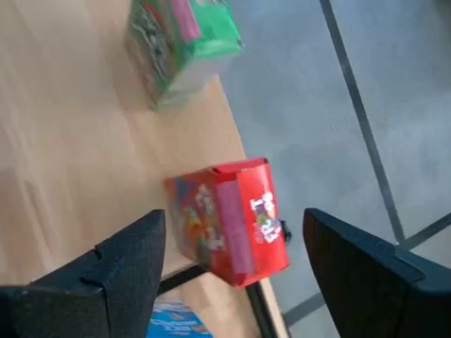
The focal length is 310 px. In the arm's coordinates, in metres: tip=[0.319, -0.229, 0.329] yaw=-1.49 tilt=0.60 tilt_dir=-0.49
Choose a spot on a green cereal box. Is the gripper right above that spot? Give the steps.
Green cereal box: at (182, 40)
Where the gripper would land: (149, 214)
Offset right in the image: about -0.005 m, after correcting for the viewing angle (in raw pixels, the point is right of the landing spot)
Offset up in the image: about 0.105 m
Image right, in the arm's axes = (cos(yaw), sin(yaw)) = (cos(-1.49), sin(-1.49)) = (0.081, -0.997)
Image up, in the arm's axes = (-sin(yaw), cos(yaw)) = (0.997, 0.081)
Move = offset right * image right + offset up * image up = -0.005 * (0.081, -0.997) + 0.105 * (0.997, 0.081) = (0.104, 0.013) m
Goal = tip + move = (0.319, -0.229) + (0.104, 0.013) = (0.423, -0.216) m
Length of the move = sqrt(0.104^2 + 0.013^2) = 0.105 m
Lined up (within 0.02 m)? 0.105 >= 0.02, so no
